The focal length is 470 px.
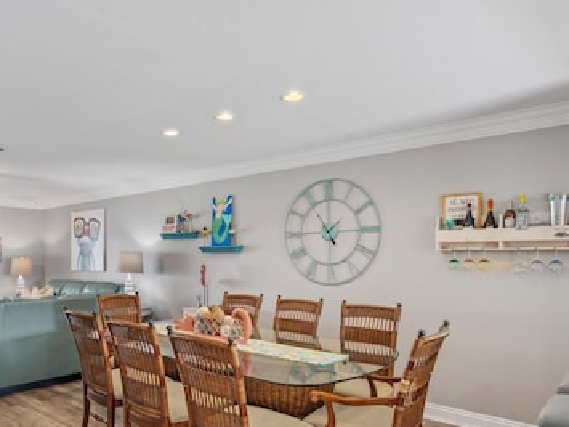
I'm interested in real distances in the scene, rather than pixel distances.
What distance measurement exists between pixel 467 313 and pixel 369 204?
120 centimetres

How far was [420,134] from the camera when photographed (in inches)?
164

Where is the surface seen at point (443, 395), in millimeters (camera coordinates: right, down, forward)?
(1256, 1489, 3990)

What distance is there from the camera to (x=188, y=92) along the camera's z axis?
302 centimetres

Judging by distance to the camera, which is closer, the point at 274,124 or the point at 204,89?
the point at 204,89

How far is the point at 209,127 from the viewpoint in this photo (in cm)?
382

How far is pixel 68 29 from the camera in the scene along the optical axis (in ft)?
6.93

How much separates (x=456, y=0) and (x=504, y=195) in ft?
6.81

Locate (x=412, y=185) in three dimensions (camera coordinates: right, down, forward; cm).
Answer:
(104, -22, 424)

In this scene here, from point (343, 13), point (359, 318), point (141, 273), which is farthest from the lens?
point (141, 273)

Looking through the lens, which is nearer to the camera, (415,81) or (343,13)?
(343,13)

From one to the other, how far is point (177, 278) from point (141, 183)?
1423 mm

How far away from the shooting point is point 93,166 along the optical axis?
16.8ft

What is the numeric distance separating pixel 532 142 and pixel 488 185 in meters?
0.40

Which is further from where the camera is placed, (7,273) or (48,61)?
(7,273)

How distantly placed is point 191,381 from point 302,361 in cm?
70

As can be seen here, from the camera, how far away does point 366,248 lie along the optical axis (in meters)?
4.41

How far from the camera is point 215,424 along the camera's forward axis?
7.19ft

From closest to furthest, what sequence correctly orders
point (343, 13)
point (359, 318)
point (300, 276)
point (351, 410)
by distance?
point (343, 13) < point (351, 410) < point (359, 318) < point (300, 276)

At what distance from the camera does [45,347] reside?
167 inches

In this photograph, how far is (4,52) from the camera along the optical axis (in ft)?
7.47

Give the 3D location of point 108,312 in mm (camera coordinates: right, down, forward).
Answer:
(-1557, 869, 3917)

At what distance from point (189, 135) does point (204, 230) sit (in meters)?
1.75
